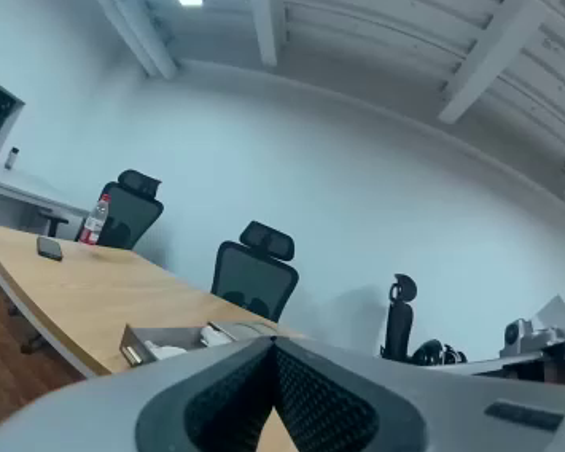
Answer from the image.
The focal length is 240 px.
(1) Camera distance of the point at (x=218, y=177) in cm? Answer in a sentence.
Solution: The depth is 200 cm.
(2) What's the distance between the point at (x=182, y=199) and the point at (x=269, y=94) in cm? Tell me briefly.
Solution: 129 cm
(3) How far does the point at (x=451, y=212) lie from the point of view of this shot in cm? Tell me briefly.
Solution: 188 cm.
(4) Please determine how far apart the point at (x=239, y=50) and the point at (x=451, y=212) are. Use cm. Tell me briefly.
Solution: Around 257 cm.
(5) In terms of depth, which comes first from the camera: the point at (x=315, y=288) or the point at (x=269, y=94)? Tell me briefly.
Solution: Should be the point at (x=315, y=288).
